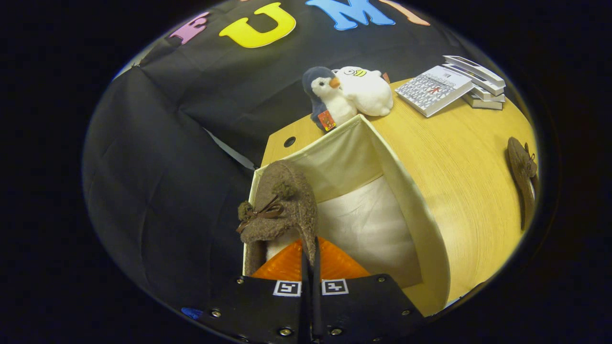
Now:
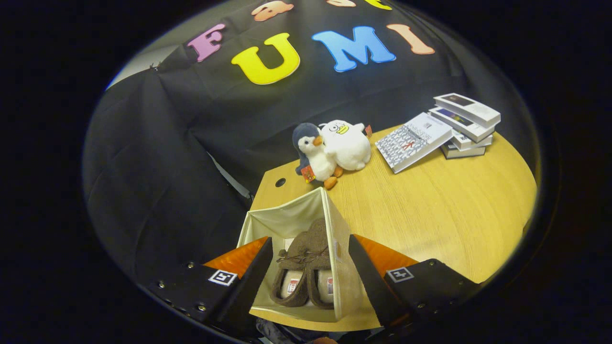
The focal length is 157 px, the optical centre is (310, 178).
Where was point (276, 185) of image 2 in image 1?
[285, 145]
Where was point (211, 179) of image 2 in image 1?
[209, 154]
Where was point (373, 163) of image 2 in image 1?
[397, 109]
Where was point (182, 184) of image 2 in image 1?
[178, 164]
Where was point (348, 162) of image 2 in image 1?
[372, 106]
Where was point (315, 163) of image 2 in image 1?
[334, 107]
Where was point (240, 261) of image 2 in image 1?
on the gripper
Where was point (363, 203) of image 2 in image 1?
[402, 151]
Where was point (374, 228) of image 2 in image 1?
[424, 178]
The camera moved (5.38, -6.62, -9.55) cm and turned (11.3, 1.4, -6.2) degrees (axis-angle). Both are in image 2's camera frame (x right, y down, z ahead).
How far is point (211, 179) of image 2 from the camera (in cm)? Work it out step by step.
Same point in image 1: (209, 154)
Lens distortion: too large to triangulate
Depth ≈ 78.0 cm
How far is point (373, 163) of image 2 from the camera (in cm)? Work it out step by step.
Same point in image 1: (397, 109)
Lens distortion: too large to triangulate
Depth ≈ 49.8 cm
